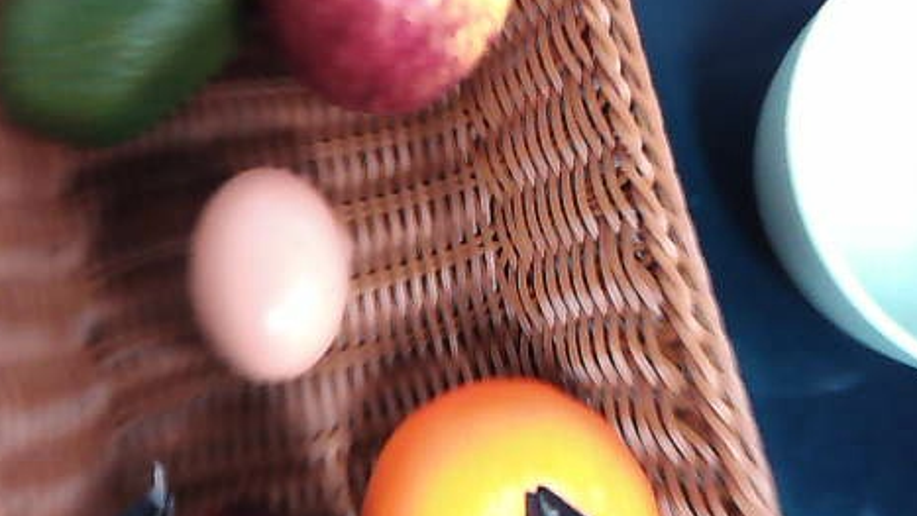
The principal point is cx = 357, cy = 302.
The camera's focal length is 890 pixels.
Question: Can you work out the 3D position of the egg relative to the camera? Please use x right, y down, z forward and give the numbers in metres.
Answer: [-0.024, -0.012, 0.241]

